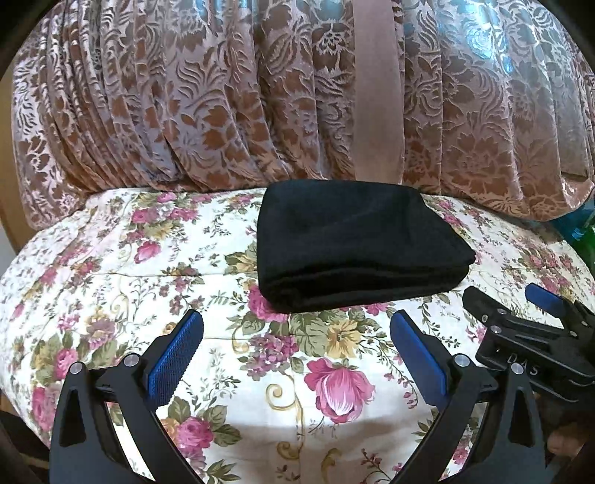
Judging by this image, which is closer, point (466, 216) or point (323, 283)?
point (323, 283)

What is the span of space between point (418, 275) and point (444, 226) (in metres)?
0.11

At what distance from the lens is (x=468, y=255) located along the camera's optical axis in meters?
0.24

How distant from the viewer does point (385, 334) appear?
0.739 feet

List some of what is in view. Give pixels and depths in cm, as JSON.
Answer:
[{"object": "brown patterned curtain", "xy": [222, 111], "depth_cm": 38.0}, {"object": "black pants", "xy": [353, 245], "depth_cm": 24.7}, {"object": "floral cloth", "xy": [111, 268], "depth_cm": 29.8}]

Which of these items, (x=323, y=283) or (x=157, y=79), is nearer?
(x=323, y=283)

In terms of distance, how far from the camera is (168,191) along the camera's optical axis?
50.0 centimetres

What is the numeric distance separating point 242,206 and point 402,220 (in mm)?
293

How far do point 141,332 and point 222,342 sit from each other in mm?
110

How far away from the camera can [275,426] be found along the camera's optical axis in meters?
0.15

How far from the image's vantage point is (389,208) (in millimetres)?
323

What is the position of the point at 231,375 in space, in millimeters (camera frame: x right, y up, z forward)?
(-62, -118, 184)

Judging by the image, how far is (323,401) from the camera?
167 mm

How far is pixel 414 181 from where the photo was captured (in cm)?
53.5

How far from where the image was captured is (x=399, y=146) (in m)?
0.41

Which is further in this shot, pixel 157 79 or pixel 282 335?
pixel 157 79

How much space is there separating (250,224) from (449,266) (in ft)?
1.03

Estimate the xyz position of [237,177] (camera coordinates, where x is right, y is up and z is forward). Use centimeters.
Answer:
(-14.0, 16.8, 50.6)
